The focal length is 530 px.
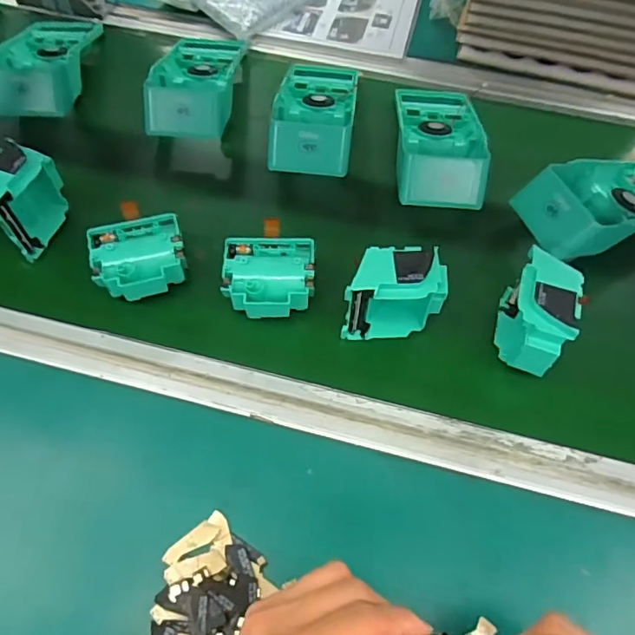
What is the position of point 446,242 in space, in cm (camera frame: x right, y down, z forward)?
(12.0, -7.0, 49.5)

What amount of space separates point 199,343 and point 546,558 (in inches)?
12.39

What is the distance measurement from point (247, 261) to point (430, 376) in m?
0.180

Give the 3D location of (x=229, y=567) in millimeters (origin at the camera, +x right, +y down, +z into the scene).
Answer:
(-57, 161, 342)

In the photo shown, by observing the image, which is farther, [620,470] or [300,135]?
[300,135]

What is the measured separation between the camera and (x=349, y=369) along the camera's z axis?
455 millimetres

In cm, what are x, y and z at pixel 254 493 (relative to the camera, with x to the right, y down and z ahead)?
(-4.5, 12.5, 37.6)

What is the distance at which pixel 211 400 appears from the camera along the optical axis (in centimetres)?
40.4

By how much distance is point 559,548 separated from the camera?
0.361 metres

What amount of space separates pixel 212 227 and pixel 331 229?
11.2cm

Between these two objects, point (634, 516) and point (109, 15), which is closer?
point (634, 516)

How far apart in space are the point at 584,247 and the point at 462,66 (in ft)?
0.950

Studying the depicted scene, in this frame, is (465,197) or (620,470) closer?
(620,470)

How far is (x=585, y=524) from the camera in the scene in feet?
1.201

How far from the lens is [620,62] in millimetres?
599

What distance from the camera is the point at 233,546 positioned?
1.148 ft

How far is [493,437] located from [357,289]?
0.493 ft

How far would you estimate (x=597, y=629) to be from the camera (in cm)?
33.9

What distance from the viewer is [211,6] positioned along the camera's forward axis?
0.644 metres

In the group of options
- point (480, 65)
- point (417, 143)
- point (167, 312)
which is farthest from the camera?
point (480, 65)

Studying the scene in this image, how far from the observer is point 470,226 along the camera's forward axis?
1.657 feet

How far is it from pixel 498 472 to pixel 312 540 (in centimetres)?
14.1

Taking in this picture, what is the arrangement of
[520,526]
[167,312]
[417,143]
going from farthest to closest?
[417,143] → [167,312] → [520,526]
